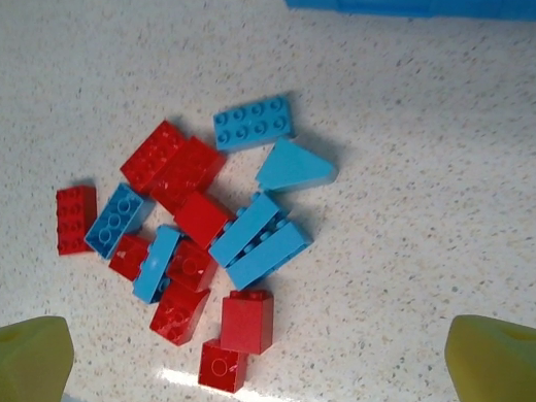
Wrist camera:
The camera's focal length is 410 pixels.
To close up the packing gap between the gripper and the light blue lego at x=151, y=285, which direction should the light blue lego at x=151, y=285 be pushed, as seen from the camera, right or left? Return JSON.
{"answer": "right"}
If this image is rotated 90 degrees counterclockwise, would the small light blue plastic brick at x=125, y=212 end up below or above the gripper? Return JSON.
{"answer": "below"}
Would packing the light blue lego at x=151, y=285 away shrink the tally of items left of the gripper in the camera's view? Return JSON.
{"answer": "yes"}
